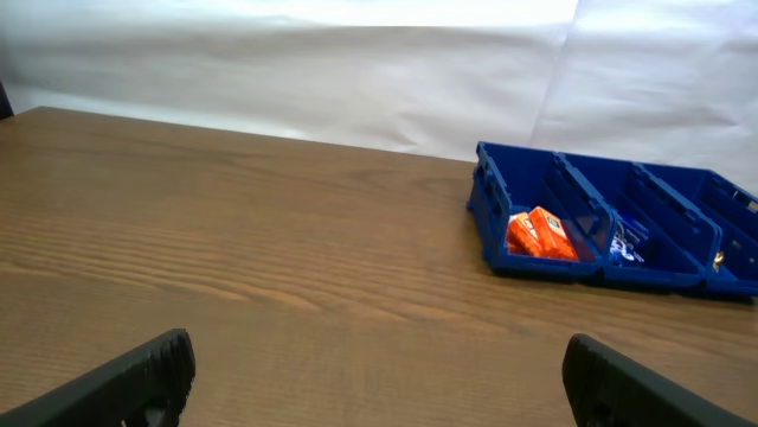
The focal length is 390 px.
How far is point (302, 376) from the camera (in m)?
0.269
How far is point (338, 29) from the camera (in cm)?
52.6
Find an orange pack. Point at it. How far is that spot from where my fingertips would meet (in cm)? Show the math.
Where the fingertips would meet: pixel (371, 356), depth ≈ 9.6 cm
Orange pack: pixel (557, 244), depth ≈ 37.3 cm
Ahead = object depth - fingertip depth = 37.3 - 9.6 = 27.7 cm
Right of the fingertips ≈ 18.2 cm
Down from the fingertips ≈ -0.6 cm
Straight-line distance = sqrt(ahead^2 + right^2 + down^2) = sqrt(27.7^2 + 18.2^2 + (-0.6)^2) = 33.1 cm
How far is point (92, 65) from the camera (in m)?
0.589
